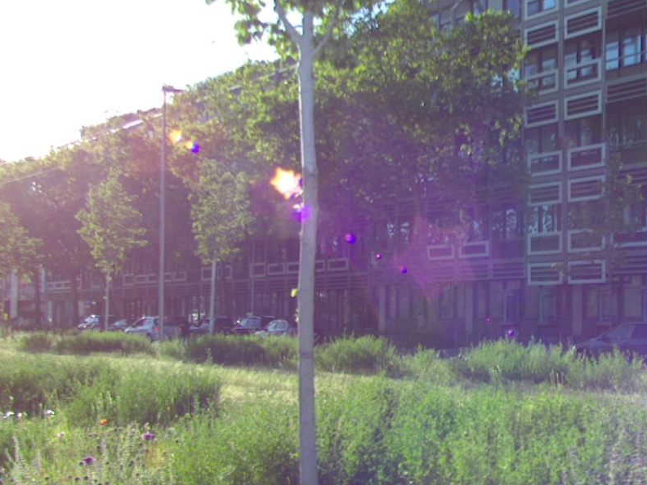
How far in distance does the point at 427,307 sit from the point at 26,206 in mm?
38111

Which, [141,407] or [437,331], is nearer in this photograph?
[141,407]

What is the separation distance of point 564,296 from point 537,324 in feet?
10.4

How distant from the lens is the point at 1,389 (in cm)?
1170

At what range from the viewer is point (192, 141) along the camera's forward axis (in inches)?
1877

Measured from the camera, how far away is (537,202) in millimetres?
41155

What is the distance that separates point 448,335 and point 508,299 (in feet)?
18.1

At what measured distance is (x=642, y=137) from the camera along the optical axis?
3762 cm

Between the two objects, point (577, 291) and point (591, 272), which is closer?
point (591, 272)

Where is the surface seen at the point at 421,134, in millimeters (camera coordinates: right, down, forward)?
(4798, -5079, 39416)

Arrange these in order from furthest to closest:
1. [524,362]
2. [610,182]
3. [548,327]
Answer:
[548,327] → [610,182] → [524,362]

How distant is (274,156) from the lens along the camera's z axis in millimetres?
37413

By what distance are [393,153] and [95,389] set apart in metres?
25.7

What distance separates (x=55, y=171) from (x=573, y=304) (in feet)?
150

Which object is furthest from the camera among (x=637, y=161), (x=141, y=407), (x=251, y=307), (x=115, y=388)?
(x=251, y=307)

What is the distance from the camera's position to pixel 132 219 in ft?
99.6

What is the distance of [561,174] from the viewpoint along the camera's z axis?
130 ft

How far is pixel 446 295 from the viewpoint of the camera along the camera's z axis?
156ft

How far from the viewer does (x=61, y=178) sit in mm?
69312

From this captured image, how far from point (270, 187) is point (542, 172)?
13800 mm

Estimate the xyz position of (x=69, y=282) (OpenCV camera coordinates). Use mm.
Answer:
(-23843, 3838, 82973)

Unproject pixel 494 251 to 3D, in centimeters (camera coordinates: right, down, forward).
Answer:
(955, 47, 4458)

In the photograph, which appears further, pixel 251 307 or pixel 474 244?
pixel 251 307
